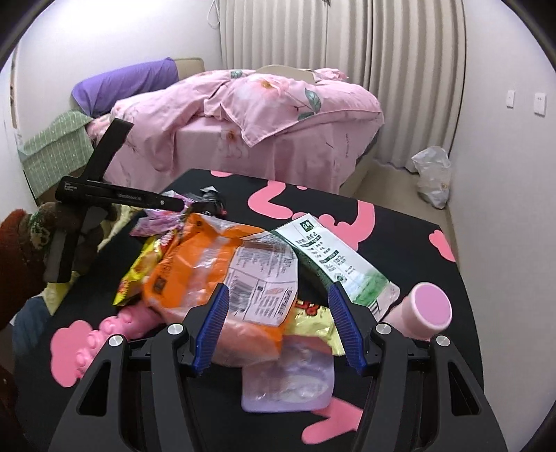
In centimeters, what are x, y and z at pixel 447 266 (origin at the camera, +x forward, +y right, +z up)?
(26.4, 27.1, -5.3)

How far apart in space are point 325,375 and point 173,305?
140mm

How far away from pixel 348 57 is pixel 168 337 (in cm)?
227.2

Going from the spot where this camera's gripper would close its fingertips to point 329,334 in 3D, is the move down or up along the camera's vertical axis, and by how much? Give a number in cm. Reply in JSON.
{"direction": "down", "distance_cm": 4.6}

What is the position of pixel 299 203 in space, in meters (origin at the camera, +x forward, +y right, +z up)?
(0.344, 0.034, 0.049)

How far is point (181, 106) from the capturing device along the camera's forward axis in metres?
0.503

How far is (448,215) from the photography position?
1.191 metres

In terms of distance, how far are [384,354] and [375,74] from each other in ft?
7.143

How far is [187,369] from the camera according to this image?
6.0 centimetres

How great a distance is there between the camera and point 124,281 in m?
0.156

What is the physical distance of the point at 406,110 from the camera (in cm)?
145.7

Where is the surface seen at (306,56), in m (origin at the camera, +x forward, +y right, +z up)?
(1.628, 0.291, 1.819)

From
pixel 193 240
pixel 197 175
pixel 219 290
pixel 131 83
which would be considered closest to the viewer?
pixel 219 290

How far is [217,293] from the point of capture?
0.103 m

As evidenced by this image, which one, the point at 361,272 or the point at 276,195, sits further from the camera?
the point at 276,195

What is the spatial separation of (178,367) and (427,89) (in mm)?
2222

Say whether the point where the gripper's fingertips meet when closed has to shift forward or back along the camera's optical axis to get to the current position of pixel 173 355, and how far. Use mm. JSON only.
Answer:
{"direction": "back", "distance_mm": 70}

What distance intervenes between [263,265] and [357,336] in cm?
13.6

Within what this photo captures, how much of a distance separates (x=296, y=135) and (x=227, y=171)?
19.7 cm

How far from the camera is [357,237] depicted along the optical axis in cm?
29.8

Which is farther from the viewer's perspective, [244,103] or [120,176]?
[120,176]

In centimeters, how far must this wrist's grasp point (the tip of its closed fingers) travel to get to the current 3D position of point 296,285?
5.5

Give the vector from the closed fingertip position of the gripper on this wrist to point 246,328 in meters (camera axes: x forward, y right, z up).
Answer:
(0.007, -0.023, -0.028)

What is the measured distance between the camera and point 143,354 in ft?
0.204

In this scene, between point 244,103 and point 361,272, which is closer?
point 361,272

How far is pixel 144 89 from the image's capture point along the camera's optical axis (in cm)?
138.7

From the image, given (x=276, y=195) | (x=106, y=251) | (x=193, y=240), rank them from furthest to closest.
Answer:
(x=276, y=195)
(x=106, y=251)
(x=193, y=240)
